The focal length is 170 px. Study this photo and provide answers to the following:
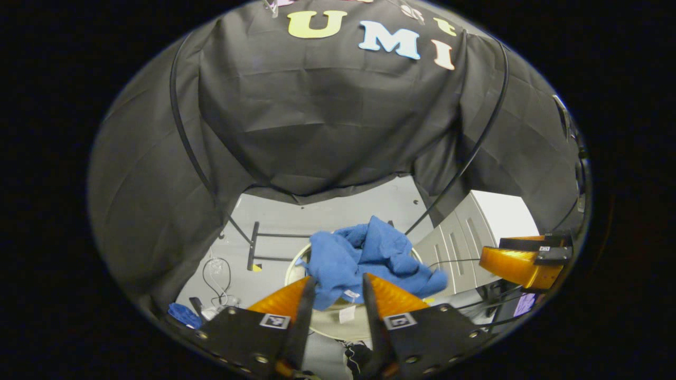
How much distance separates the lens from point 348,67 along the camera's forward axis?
0.611 metres

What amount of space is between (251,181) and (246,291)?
0.859 meters

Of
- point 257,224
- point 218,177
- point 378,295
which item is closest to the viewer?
point 378,295

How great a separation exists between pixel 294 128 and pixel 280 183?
1.462ft

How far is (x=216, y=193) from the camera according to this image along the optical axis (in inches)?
34.68

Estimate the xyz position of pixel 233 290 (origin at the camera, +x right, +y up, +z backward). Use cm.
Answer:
(-67.6, -71.6, -74.9)

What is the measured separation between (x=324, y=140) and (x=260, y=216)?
0.734 m

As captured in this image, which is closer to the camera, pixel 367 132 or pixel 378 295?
pixel 378 295

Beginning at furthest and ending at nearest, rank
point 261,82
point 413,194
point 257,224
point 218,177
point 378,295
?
1. point 413,194
2. point 257,224
3. point 218,177
4. point 261,82
5. point 378,295

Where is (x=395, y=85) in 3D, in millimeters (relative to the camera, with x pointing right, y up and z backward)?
(311, 660, -700)

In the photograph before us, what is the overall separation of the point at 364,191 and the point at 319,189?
351mm

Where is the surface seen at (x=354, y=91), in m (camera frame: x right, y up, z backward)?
(0.085, 0.585, -0.716)

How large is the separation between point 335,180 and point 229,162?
28.25 inches

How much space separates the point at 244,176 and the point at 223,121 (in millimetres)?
476

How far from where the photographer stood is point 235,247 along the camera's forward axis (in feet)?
3.083

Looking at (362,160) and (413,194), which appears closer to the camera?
(362,160)

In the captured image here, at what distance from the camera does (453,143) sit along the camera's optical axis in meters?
1.073

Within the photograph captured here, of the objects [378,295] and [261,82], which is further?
[261,82]

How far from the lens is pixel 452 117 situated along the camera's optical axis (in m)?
0.895

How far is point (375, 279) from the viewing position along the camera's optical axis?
12.2cm

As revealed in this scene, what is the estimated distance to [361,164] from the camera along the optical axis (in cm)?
111.3

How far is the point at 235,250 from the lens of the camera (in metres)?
0.924

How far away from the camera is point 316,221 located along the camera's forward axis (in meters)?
1.114
